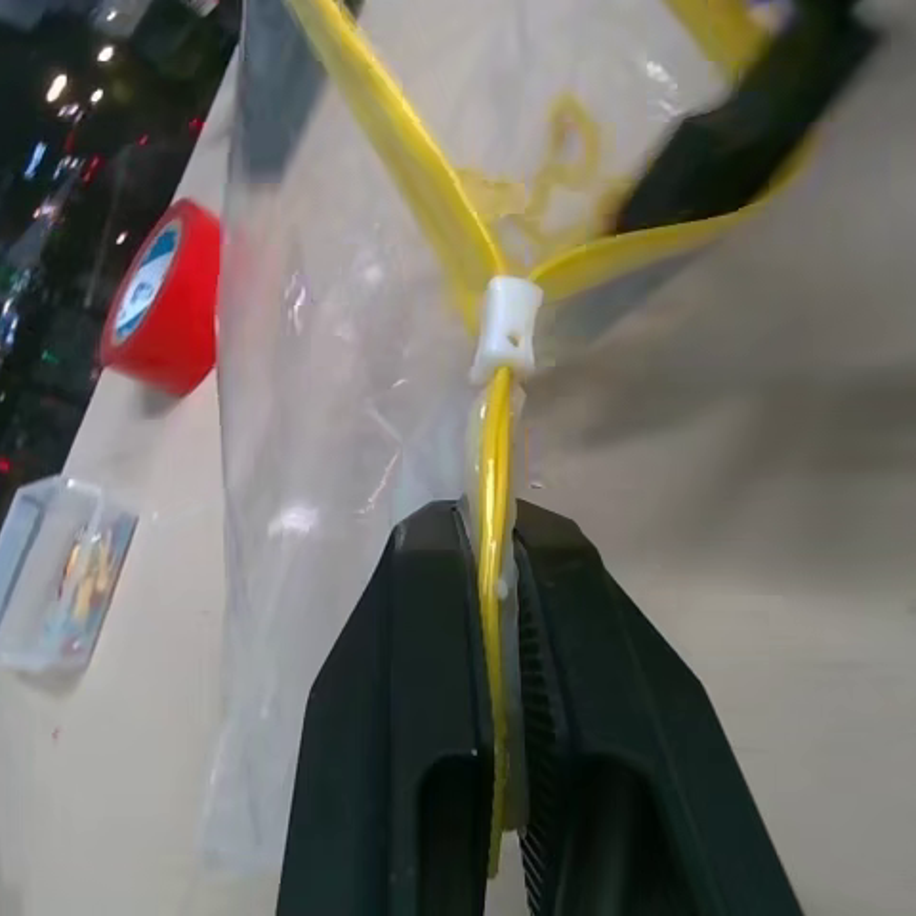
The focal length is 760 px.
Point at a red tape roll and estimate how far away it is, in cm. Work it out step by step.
Pixel: (159, 338)
Endpoints: (144, 380), (211, 214)
Size in the image = sqrt((211 - 144)**2 + (380 - 214)**2) = 179 px
Actual size ~ 9.9 cm
Distance from the camera = focal length * actual size / size in the image = 760 * 9.9 / 179 = 42.0 cm
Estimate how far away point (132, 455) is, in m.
0.459
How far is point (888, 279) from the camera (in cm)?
13.7
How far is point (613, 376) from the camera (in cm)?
17.9
